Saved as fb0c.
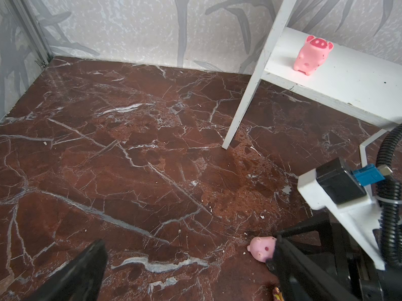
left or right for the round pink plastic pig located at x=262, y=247 Right.
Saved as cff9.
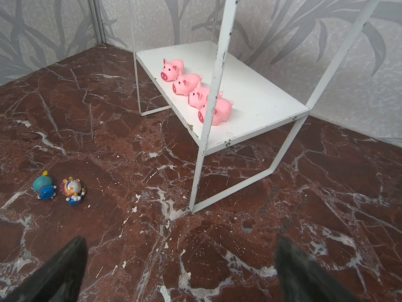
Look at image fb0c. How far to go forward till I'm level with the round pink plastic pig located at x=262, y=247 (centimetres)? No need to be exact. ~9 cm.
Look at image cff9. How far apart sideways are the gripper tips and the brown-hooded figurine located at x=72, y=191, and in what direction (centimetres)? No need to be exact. 19 cm left.
